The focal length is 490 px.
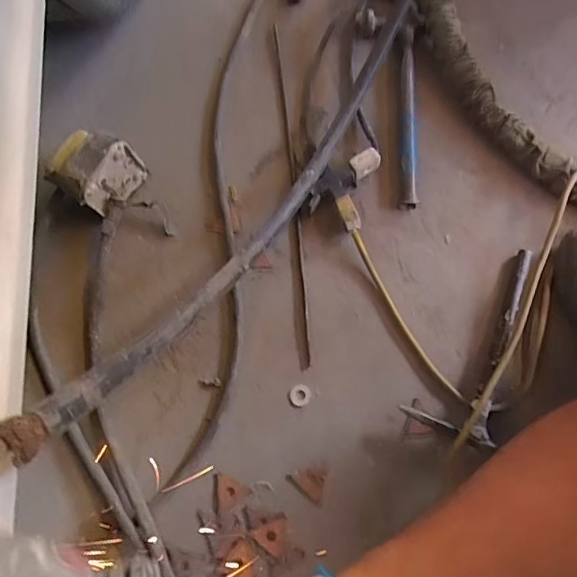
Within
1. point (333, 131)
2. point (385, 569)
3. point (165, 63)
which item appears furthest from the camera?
point (165, 63)

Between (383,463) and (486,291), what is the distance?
9.36 inches

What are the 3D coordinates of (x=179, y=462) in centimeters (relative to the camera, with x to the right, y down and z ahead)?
(-11.8, 18.8, 54.2)

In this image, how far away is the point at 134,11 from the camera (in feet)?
2.072

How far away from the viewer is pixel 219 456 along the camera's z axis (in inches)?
21.42

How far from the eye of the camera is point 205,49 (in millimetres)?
742

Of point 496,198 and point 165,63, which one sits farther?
point 165,63

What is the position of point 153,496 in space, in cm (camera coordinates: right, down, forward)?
(-14.1, 21.9, 52.7)

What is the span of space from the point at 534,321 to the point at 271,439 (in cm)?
33.0

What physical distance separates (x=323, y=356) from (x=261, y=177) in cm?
24.7

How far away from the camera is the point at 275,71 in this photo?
2.260 feet

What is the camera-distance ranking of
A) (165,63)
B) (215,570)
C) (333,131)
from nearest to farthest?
(215,570) < (333,131) < (165,63)

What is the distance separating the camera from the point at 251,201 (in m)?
0.630

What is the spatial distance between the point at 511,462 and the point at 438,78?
61.0 cm

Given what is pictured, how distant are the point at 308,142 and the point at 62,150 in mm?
305

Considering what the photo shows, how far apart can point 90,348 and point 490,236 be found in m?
0.504

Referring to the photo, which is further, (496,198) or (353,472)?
(496,198)

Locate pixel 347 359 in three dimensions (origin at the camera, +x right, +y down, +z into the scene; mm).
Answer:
(69, 83, 575)

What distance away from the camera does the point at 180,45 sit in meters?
0.747

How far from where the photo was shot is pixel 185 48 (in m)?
0.749

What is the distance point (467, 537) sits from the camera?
0.254 meters

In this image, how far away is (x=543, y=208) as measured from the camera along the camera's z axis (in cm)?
61.9

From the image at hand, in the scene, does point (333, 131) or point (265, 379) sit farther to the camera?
point (333, 131)
